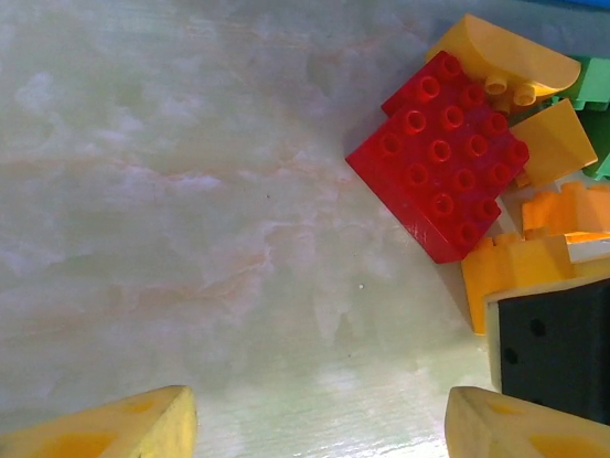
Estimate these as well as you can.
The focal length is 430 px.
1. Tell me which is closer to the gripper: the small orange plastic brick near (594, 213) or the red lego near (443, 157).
the red lego
